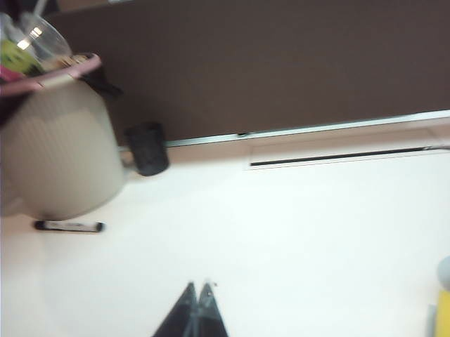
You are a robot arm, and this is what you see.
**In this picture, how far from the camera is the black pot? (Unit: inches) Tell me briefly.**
About 26.5 inches from the camera.

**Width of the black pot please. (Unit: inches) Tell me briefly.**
Best guess: 2.9 inches.

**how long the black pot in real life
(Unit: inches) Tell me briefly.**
Probably 4.6 inches.

